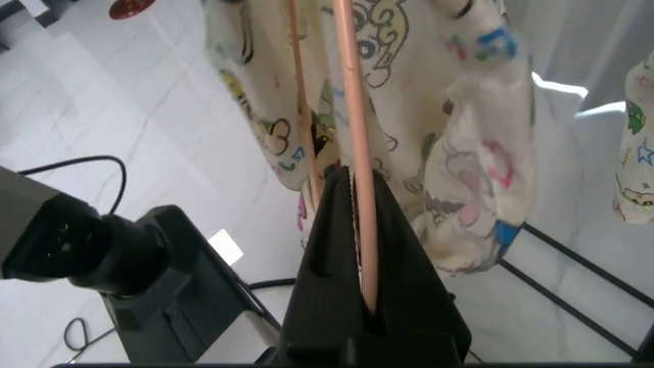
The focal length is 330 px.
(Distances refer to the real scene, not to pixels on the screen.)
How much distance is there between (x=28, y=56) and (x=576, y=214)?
134.49 inches

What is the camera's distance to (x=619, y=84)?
1.067 m

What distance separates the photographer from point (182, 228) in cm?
43.6

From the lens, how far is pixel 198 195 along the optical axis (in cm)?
137.5

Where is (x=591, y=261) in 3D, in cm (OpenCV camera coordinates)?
(76.1, 22.4, 92.0)

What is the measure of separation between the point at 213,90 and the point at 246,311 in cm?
157.6

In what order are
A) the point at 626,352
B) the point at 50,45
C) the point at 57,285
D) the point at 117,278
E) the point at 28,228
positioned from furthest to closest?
the point at 50,45 → the point at 57,285 → the point at 626,352 → the point at 117,278 → the point at 28,228

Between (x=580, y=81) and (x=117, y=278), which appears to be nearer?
(x=117, y=278)

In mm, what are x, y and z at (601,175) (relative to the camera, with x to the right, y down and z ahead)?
(893, -23, 1040)

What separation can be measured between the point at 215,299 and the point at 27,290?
145.6 centimetres

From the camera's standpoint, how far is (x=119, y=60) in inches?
82.19

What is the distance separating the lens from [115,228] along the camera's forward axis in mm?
362

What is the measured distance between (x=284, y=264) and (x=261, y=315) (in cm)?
77.8

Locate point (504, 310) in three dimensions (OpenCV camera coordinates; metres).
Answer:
(0.505, 0.356, 0.908)

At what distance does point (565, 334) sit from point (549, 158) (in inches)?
22.23

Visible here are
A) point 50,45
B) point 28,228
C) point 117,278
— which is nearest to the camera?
point 28,228

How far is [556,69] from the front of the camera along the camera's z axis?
120.9 centimetres

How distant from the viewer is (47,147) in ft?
5.805

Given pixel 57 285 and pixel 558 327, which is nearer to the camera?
pixel 558 327

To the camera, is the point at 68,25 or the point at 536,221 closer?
the point at 536,221

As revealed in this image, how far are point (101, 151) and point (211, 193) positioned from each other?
2.501ft

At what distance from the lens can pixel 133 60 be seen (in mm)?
2053

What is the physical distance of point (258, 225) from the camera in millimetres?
1242
